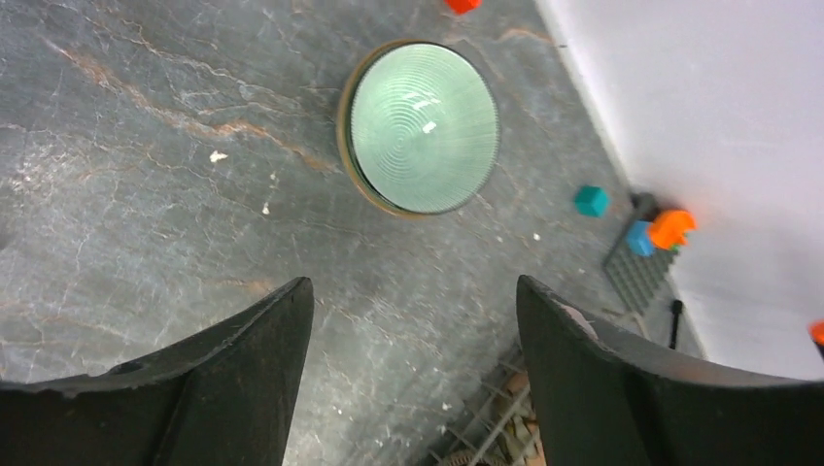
Distance-wise, which is closer to the fingertips: the teal block located at column 593, row 198 or the pale green bowl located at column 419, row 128? Answer in a sentence. The fingertips lie closer to one of the teal block located at column 593, row 198 and the pale green bowl: the pale green bowl.
